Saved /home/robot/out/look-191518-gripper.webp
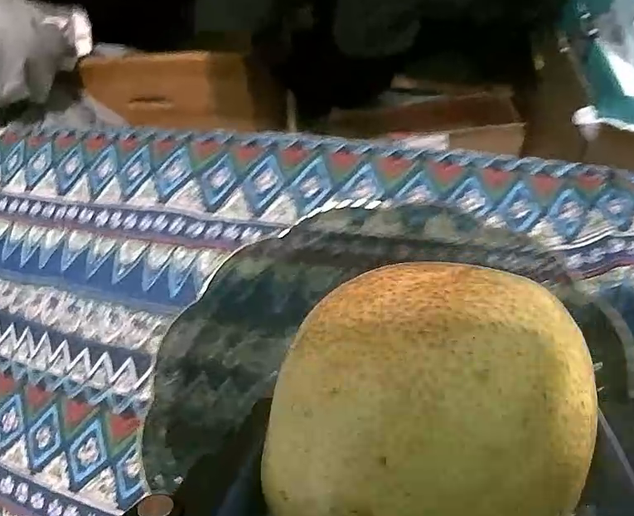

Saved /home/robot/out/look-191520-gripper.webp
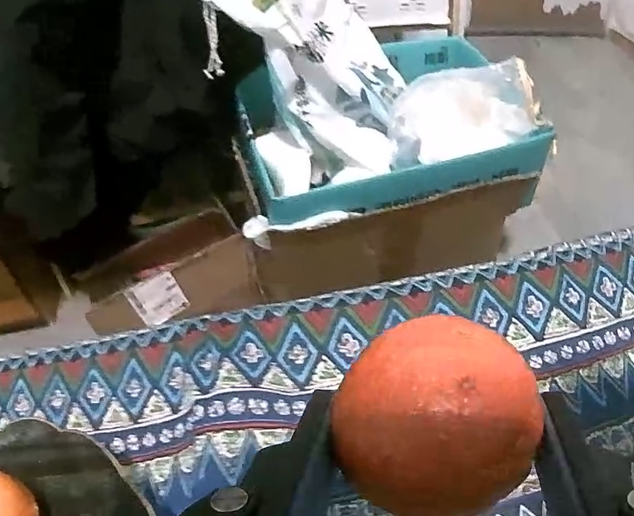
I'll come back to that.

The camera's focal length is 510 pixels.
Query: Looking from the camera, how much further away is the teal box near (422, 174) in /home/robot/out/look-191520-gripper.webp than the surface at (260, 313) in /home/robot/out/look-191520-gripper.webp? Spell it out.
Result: Sixteen centimetres.
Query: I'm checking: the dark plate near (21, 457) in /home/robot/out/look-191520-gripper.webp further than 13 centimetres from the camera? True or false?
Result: True.
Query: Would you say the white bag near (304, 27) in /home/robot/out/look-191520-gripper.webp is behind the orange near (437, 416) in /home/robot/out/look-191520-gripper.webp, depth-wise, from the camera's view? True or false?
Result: True.
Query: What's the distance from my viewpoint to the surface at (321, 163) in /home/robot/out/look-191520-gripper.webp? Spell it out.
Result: Sixty centimetres.
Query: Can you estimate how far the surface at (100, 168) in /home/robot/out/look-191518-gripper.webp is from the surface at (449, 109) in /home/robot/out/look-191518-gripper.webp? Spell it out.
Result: Fifty-four centimetres.
